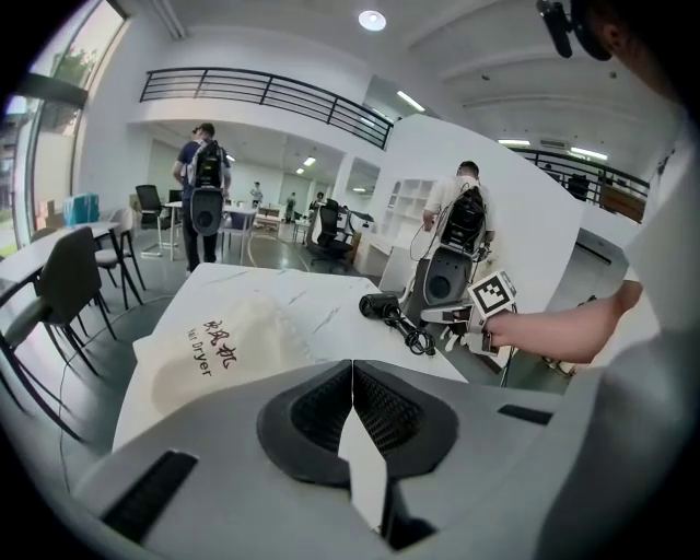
Query: camera to point 387,273 distance pls
A rough figure will do.
Result: approximately 253 cm
Query: camera to point 403,156 distance pls
A rough figure will do.
Result: approximately 302 cm
Query: camera to point 308,333 distance pls
A rough figure will do.
Result: approximately 38 cm
Query: camera to point 220,252 distance pls
A rough figure will do.
Result: approximately 222 cm
Query: camera to point 404,246 distance pls
A rough figure will do.
Result: approximately 262 cm
